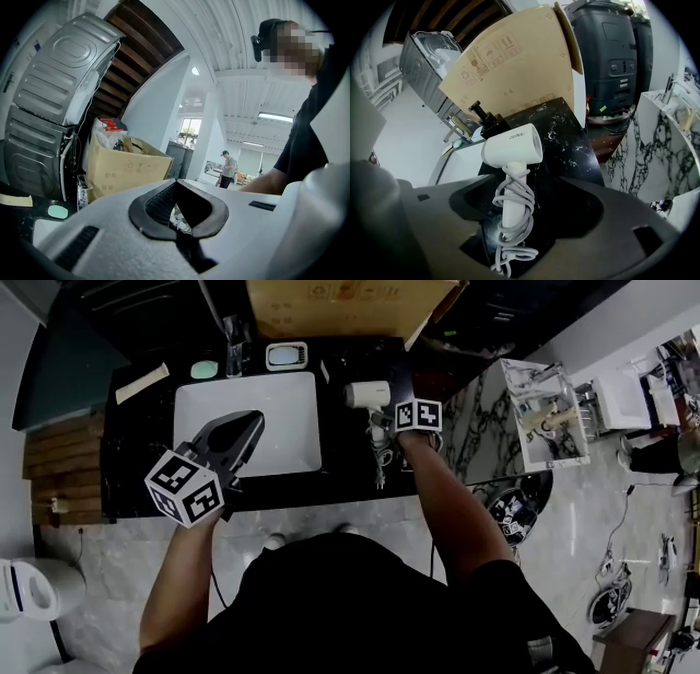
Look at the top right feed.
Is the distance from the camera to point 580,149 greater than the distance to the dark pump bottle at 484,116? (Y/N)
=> N.
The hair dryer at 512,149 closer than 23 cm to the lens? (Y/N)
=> Y.
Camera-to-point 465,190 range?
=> ~4.8 cm.
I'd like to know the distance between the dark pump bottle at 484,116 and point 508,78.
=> ~16.2 cm.
